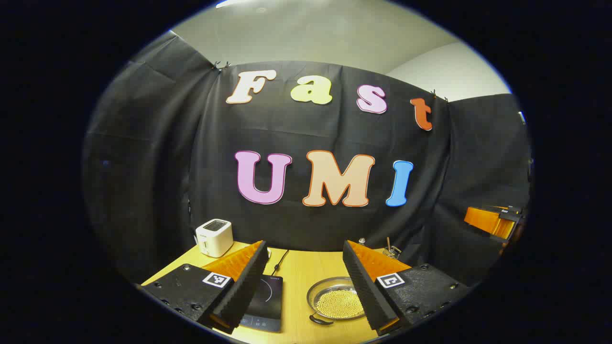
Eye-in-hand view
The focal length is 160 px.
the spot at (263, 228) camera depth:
742 millimetres
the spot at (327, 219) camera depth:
730 millimetres
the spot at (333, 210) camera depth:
725 millimetres
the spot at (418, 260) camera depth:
696 millimetres
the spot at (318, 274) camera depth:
547 millimetres
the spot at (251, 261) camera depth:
97 millimetres
